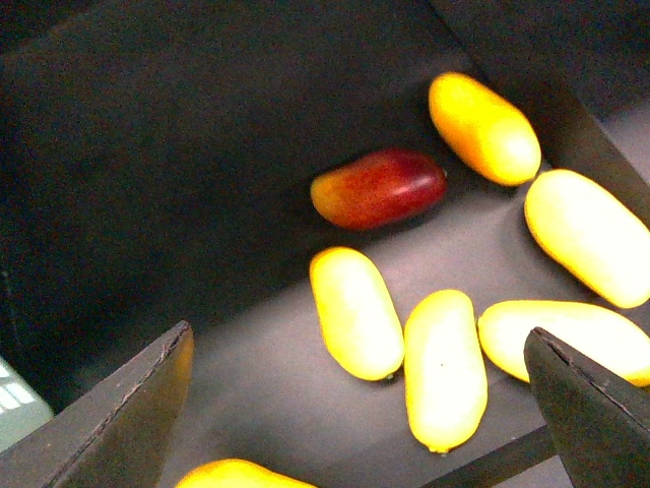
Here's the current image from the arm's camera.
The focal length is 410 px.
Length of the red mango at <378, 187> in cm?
11.9 cm
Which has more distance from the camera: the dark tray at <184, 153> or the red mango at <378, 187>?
the dark tray
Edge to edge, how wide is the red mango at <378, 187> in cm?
6.6 cm
